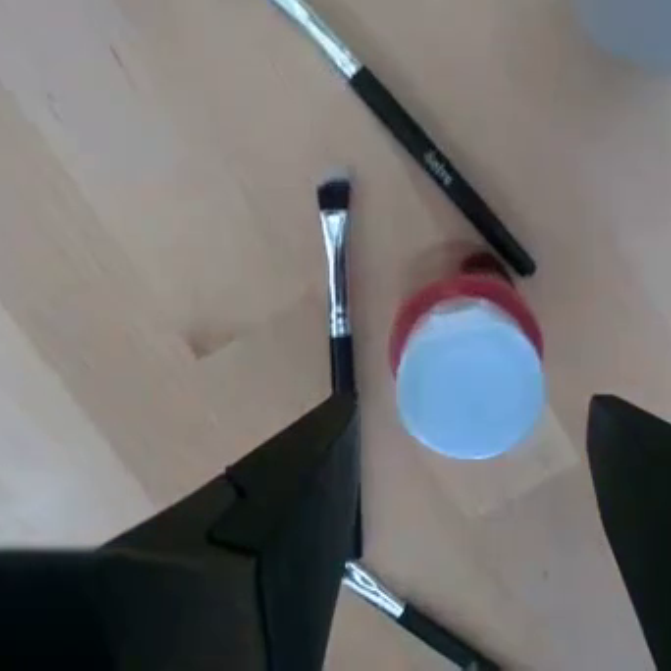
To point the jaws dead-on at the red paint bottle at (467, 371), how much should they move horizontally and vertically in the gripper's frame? Left: 0.2 centimeters / up: 0.7 centimeters.
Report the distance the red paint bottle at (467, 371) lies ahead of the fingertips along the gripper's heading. 0.6 centimeters.
